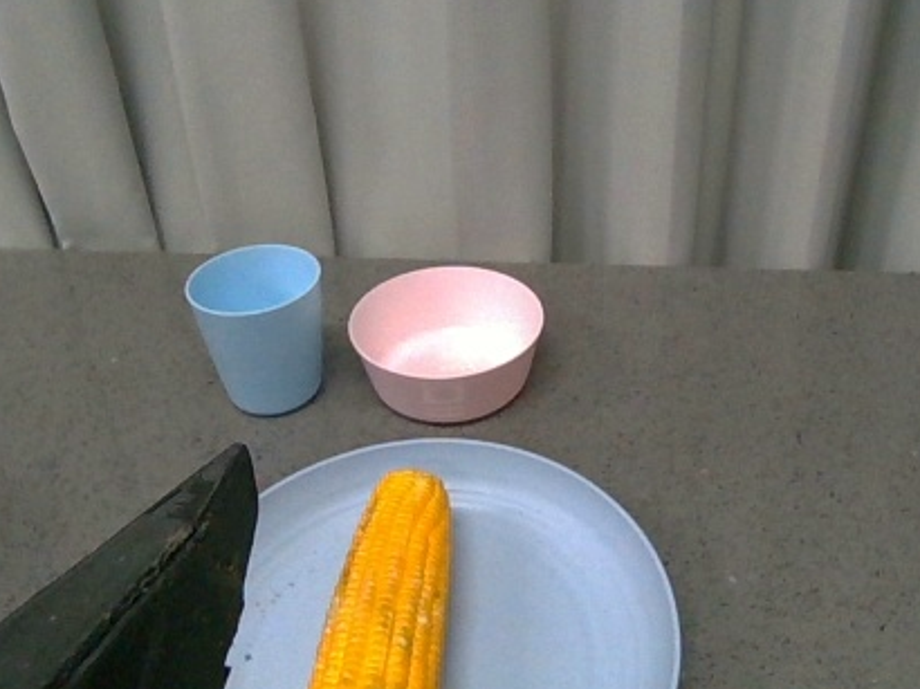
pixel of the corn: <382, 634>
